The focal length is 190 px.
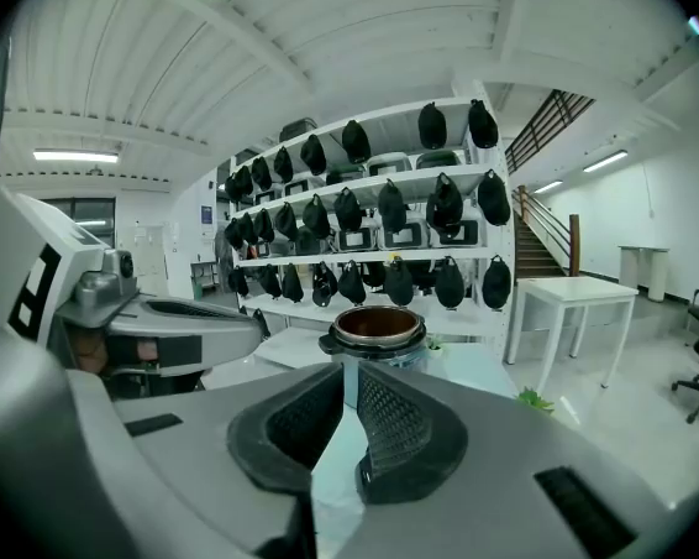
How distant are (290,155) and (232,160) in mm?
690

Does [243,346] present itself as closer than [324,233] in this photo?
Yes

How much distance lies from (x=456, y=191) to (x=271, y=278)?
126.1cm

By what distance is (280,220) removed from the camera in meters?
1.145

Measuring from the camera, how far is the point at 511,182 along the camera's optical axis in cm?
394.3

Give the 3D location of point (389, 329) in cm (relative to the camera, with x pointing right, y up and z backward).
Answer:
(12.3, -15.4, -55.7)

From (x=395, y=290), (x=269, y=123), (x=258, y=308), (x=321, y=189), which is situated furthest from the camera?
(x=269, y=123)

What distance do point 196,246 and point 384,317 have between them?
4.819 m

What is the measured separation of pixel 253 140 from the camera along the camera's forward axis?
221.9 cm

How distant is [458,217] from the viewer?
0.798 m

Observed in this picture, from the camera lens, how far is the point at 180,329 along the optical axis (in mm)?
86

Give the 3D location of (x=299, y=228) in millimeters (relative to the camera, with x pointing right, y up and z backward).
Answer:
(-385, 393, -1376)

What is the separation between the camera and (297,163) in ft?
4.405

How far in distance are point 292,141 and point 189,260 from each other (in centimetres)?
391.6

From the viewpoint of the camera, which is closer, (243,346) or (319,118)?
(243,346)

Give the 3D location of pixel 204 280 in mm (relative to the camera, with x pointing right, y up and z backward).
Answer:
(-3435, -41, -3775)

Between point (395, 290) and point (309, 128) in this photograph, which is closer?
point (395, 290)

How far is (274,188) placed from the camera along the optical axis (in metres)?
1.412

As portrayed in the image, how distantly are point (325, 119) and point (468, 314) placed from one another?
2.671 meters

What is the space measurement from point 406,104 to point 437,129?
271 mm

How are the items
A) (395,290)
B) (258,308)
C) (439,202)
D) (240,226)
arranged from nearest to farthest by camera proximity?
(439,202) < (395,290) < (240,226) < (258,308)

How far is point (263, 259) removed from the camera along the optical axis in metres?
1.353

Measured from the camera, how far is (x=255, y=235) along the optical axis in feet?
4.411
